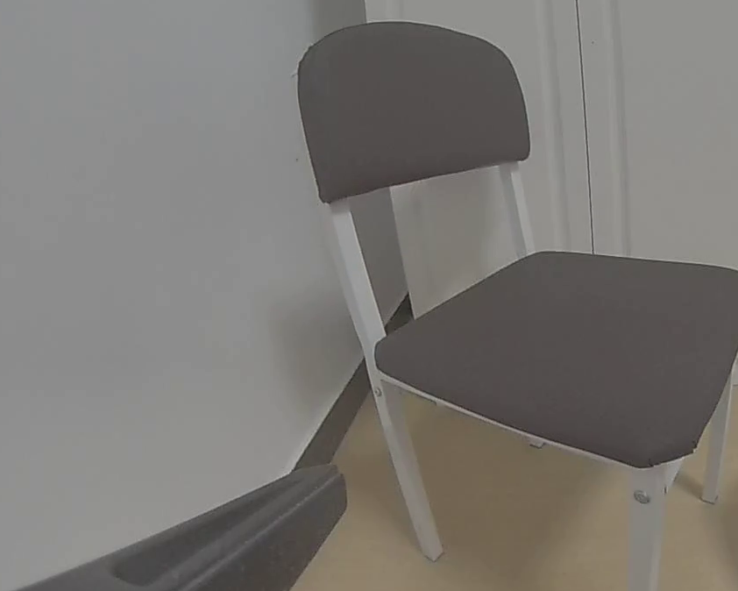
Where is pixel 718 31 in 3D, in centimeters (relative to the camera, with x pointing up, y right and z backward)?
(48.3, 58.4, -56.0)

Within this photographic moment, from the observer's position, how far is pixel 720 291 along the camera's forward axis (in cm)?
43.8

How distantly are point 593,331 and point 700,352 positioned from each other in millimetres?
118

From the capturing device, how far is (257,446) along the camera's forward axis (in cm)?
84.6

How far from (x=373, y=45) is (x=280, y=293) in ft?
1.798

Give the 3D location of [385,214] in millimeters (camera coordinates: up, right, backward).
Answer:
(235, 41, -1354)

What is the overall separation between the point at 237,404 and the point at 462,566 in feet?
1.505

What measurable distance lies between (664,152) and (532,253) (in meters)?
0.330

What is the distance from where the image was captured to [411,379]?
1.624ft

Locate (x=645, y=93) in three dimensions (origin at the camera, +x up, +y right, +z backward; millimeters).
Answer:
(370, 474, -662)

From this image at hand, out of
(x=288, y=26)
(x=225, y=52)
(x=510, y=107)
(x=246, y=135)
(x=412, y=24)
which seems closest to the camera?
(x=412, y=24)

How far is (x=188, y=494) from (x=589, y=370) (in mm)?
616

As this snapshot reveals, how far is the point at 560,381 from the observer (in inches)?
14.97

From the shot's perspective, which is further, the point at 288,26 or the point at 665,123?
the point at 288,26

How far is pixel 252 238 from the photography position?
34.49 inches

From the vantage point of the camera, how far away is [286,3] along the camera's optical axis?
92.4 cm

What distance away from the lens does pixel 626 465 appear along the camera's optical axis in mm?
300

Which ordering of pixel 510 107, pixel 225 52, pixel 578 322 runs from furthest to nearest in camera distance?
pixel 225 52
pixel 510 107
pixel 578 322

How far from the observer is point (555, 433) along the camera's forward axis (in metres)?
0.345

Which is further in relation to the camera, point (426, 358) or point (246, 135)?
point (246, 135)

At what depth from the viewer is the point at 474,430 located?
1.019 metres

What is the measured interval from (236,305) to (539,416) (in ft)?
1.990

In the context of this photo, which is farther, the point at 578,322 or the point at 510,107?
the point at 510,107
